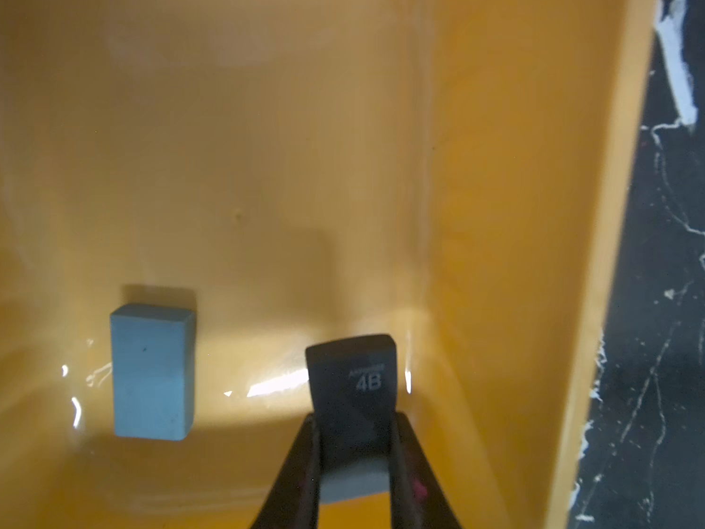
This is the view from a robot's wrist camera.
nearest pick (point (561, 488), point (86, 239)):
Point (561, 488)
point (9, 457) camera depth:
10.9 cm
point (29, 318) distance from point (9, 457):
4.4 cm
range to point (264, 403):
12.8 cm
distance camera to point (108, 496):
12.6 cm
point (162, 438) distance from viewpoint:
11.9 cm
point (29, 318) depth value:
10.8 cm
